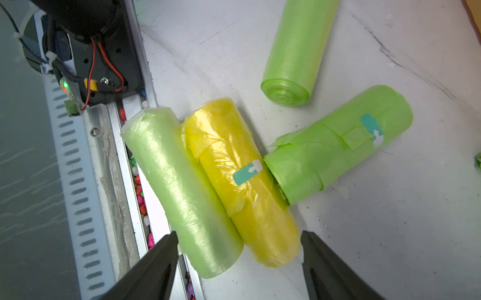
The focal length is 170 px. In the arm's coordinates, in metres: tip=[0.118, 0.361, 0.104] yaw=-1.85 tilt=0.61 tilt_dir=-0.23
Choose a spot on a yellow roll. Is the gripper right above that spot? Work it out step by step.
Yellow roll: at (219, 141)
Going straight down, the gripper lands at: (240, 221)
Error right in the image ≈ -0.017 m
Error up in the image ≈ 0.061 m
Image right, in the arm's axes = (cos(yaw), sin(yaw)) = (cos(-1.85), sin(-1.85)) = (-0.276, -0.961)
Image up, in the arm's axes = (-sin(yaw), cos(yaw)) = (0.961, -0.276)
Move = error right · image right + error up · image up = -0.017 · (-0.276, -0.961) + 0.061 · (0.961, -0.276) = (0.063, 0.000) m
New position = tip + move = (0.118, 0.361) + (0.063, 0.000) = (0.181, 0.361) m
Length of the move = √(0.063² + 0.000²) = 0.063 m
Lined up (within 0.02 m)? 0.063 ≥ 0.02, so no
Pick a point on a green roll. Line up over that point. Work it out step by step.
Green roll: at (316, 152)
Going straight down, the gripper lands at: (240, 221)
Error right in the image ≈ 0.061 m
Error up in the image ≈ 0.052 m
Image right, in the arm's axes = (cos(yaw), sin(yaw)) = (cos(-1.85), sin(-1.85)) = (-0.276, -0.961)
Image up, in the arm's axes = (-sin(yaw), cos(yaw)) = (0.961, -0.276)
Move = error right · image right + error up · image up = 0.061 · (-0.276, -0.961) + 0.052 · (0.961, -0.276) = (0.033, -0.073) m
New position = tip + move = (0.118, 0.361) + (0.033, -0.073) = (0.151, 0.288) m
Length of the move = √(0.033² + (-0.073)²) = 0.080 m
Lined up to begin with (within 0.02 m)? 0.080 ≥ 0.02, so no
